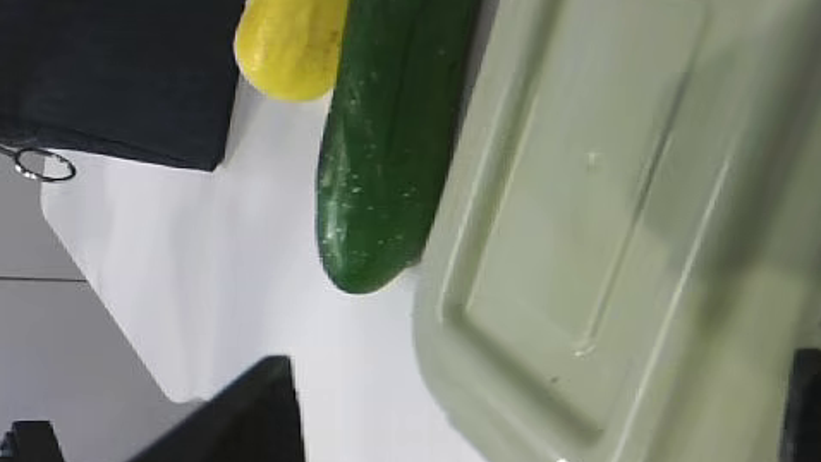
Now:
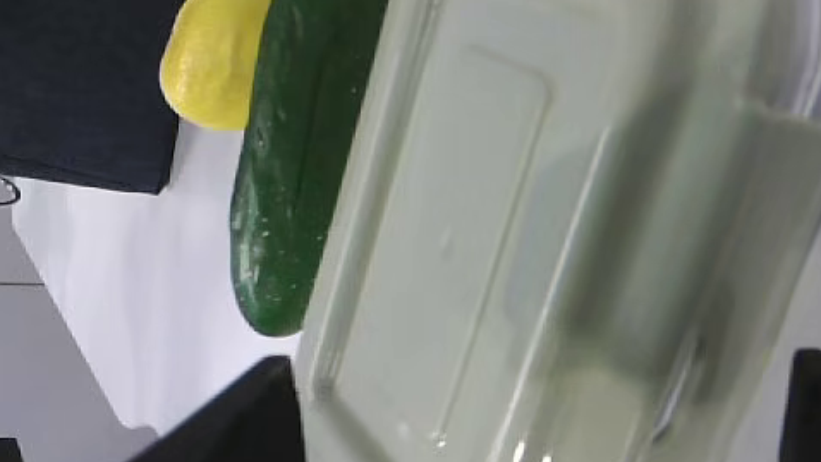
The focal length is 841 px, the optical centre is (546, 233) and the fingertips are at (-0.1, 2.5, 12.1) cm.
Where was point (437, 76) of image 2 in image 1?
[579, 8]
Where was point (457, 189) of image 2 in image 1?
[604, 111]
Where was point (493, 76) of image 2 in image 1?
[644, 3]
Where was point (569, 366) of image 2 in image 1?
[732, 267]
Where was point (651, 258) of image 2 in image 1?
out of view
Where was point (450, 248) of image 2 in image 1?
[598, 165]
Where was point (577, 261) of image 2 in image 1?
[745, 162]
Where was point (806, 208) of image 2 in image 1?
out of view
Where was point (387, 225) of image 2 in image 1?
[524, 153]
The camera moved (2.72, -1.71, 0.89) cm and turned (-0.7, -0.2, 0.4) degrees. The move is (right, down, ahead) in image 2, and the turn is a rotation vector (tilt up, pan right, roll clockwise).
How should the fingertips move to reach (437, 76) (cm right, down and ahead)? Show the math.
Same point in image 1: (579, 8)
Lens distortion: small
With the camera's turn undone = (579, 8) rotated by (0.7, 0.2, -0.4) degrees = (580, -3)
Disparity in x = 580 - 437 = 143 px
Pixels from centre = 580 - 546 = 34 px
Depth = (focal length · move right - pixels from centre · move ahead) / disparity = (841 · 2.72 - 34 · 0.89) / 143 = (2287.52 - 30.26) / 143 = 2257.26 / 143 = 15.8 cm
Right of the camera = (x - centre x) · depth / focal length = (437 - 546) · 15.8 / 841 = -2.0 cm
Down from the camera = (y - centre y) · depth / focal length = (76 - 233) · 15.8 / 841 = -2.9 cm
From the fingertips = (right, down, depth) - fingertips = (-2.0, -2.9, 15.8) - (-0.1, 2.5, 12.1) = (-1.9, -5.4, 3.7) cm
Between the fingers? no
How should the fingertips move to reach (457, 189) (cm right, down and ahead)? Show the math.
Same point in image 1: (604, 111)
Lens distortion: small
With the camera's turn undone = (604, 111) rotated by (0.7, 0.2, -0.4) degrees = (606, 100)
Disparity in x = 606 - 457 = 149 px
Pixels from centre = 606 - 546 = 60 px
Depth = (focal length · move right - pixels from centre · move ahead) / disparity = (841 · 2.72 - 60 · 0.89) / 149 = (2287.52 - 53.4) / 149 = 2234.12 / 149 = 15.0 cm
Right of the camera = (x - centre x) · depth / focal length = (457 - 546) · 15.0 / 841 = -1.6 cm
Down from the camera = (y - centre y) · depth / focal length = (189 - 233) · 15.0 / 841 = -0.8 cm
From the fingertips = (right, down, depth) - fingertips = (-1.6, -0.8, 15.0) - (-0.1, 2.5, 12.1) = (-1.5, -3.3, 2.9) cm
Between the fingers? no
